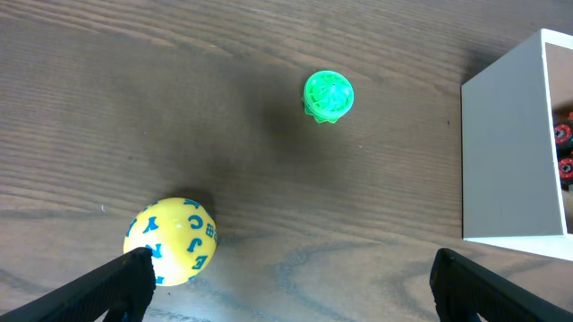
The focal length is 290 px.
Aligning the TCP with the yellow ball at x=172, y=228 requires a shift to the left.
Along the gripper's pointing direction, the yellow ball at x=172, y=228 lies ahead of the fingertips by nine centimetres.
